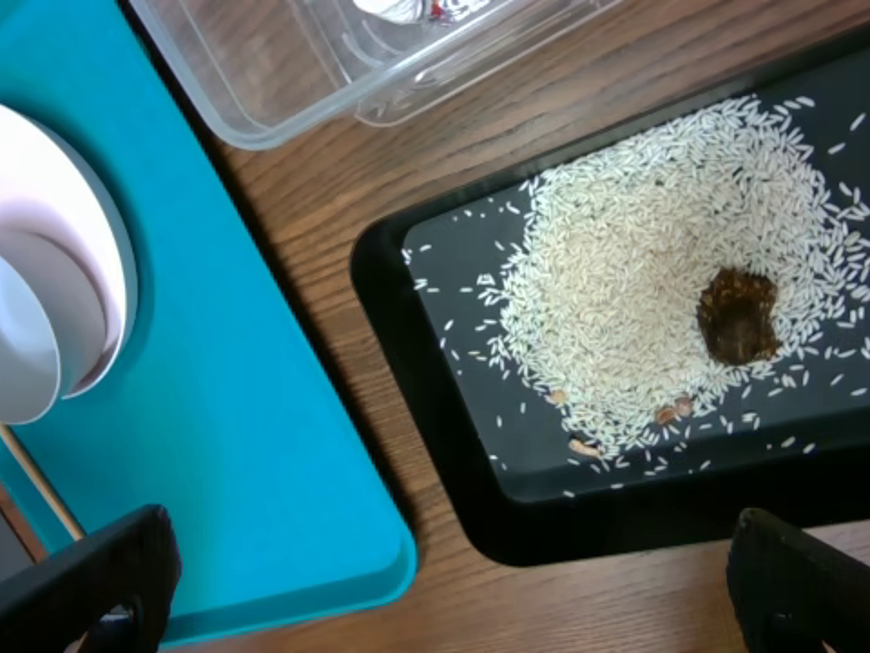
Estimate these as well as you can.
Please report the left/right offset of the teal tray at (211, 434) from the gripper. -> Left: 15.6 centimeters.
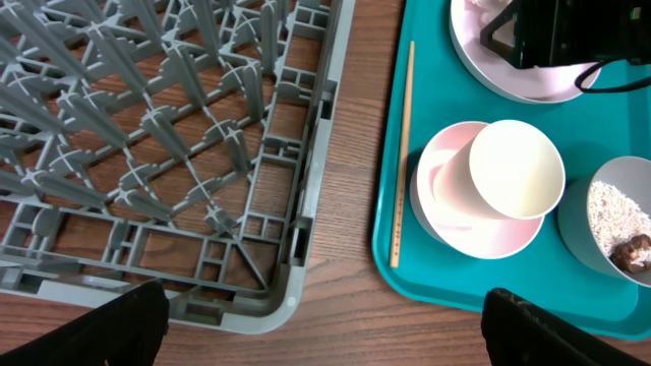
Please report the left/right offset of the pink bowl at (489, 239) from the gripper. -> Right: 14.2 centimeters.
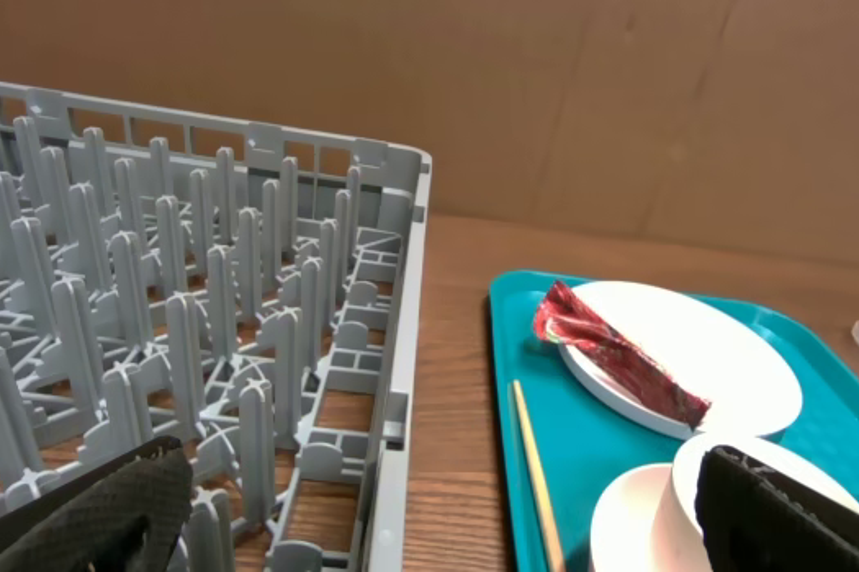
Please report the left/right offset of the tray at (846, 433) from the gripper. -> Right: 29.5 centimeters.
